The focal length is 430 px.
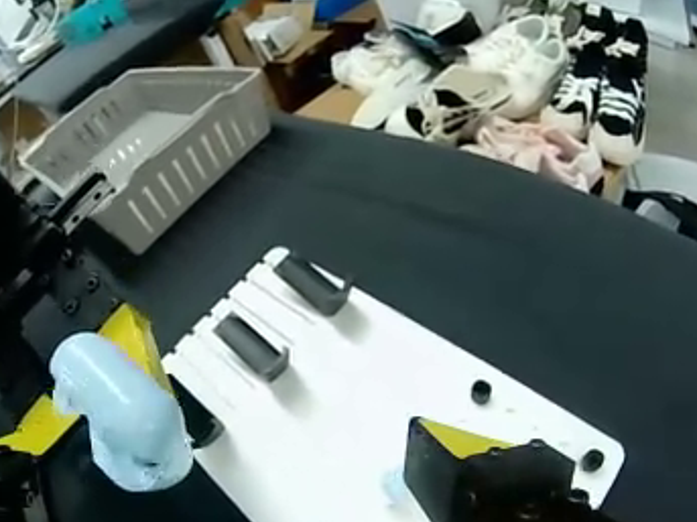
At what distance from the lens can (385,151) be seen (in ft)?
1.343

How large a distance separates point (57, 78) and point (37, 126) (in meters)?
1.626

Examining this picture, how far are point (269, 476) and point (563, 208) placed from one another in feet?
0.951

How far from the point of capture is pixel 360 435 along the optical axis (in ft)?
0.773

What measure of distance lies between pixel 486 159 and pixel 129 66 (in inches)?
46.87

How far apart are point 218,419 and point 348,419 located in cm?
8.3

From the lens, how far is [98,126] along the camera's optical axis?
0.584 m

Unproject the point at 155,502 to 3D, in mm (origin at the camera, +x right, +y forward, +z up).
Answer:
(-120, 232, -164)

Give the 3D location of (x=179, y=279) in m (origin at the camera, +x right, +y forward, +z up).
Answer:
(-0.150, 0.362, -0.016)

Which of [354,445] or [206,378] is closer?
[354,445]

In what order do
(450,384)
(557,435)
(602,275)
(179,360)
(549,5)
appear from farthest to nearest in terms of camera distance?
(549,5) > (179,360) > (602,275) > (450,384) > (557,435)

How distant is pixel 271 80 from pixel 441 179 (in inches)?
60.72

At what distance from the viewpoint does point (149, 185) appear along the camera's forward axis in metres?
0.373

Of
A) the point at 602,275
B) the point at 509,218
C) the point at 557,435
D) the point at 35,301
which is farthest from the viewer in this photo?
the point at 509,218

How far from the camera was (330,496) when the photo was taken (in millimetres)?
216

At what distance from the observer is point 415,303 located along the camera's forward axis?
0.965 ft

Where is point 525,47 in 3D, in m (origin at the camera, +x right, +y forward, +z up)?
(0.389, 0.762, 0.431)

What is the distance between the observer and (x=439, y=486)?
0.279 ft

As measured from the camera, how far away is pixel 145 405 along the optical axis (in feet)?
0.349

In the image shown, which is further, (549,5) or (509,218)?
(549,5)

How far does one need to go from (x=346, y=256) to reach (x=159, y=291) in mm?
171

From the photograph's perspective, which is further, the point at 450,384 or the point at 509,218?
the point at 509,218

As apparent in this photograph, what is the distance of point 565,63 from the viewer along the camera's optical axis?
769mm
